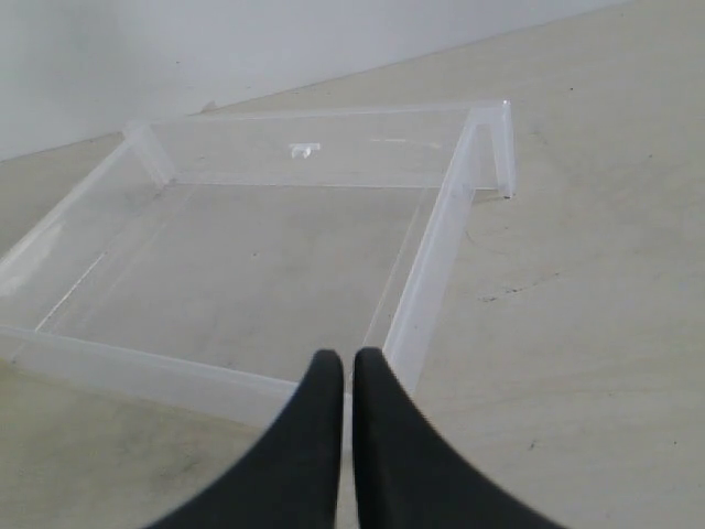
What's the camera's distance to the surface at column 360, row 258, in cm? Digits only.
39.5

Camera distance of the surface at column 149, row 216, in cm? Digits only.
51.2

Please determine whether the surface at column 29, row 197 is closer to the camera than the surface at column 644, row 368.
Nope.

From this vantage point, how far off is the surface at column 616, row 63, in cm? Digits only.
50.6

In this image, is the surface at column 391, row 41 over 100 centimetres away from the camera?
Nope.

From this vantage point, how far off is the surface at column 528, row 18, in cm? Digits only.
60.3

